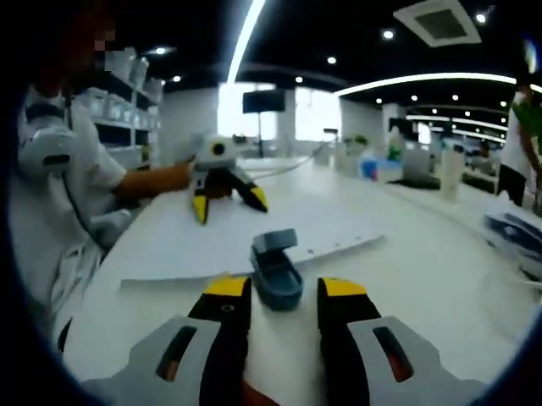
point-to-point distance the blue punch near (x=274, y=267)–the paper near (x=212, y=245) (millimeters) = 90
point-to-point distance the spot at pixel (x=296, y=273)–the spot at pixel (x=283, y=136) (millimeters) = 4720
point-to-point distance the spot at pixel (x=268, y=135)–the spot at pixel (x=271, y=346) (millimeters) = 4684
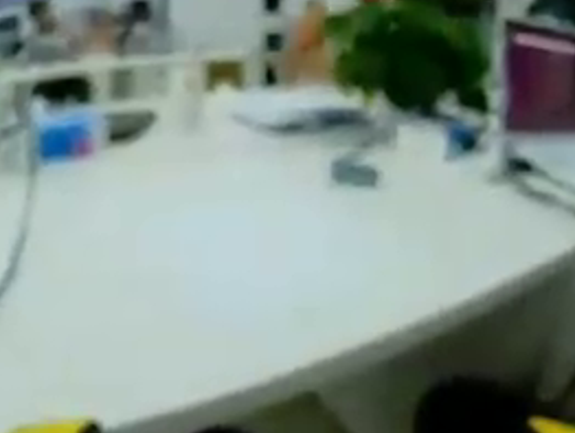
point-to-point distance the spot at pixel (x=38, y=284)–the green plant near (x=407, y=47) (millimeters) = 691
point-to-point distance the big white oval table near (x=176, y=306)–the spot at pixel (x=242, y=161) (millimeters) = 408
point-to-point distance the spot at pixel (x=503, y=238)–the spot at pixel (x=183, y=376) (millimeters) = 369
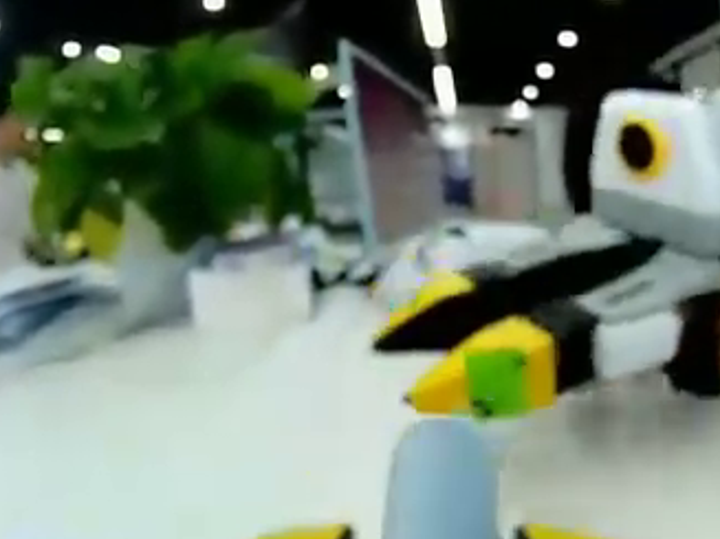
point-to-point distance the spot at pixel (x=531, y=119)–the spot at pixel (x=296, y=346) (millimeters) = 6351
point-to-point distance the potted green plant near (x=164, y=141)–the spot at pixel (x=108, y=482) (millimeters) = 247
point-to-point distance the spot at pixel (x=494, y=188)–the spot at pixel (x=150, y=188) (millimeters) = 6292
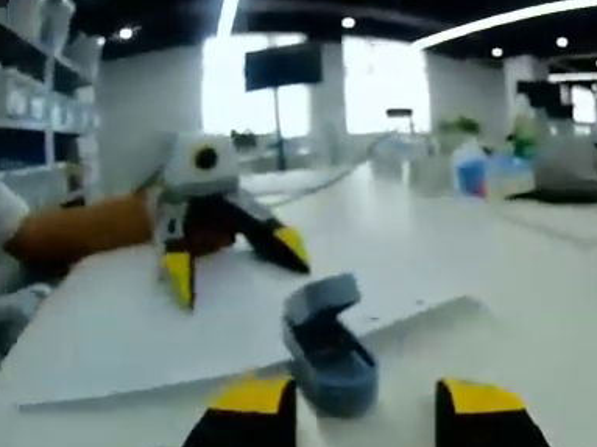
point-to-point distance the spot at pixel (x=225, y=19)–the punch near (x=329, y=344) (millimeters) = 4450
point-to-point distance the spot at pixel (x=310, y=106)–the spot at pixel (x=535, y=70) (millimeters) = 3879
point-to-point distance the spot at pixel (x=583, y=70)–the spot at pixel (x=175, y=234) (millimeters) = 6368
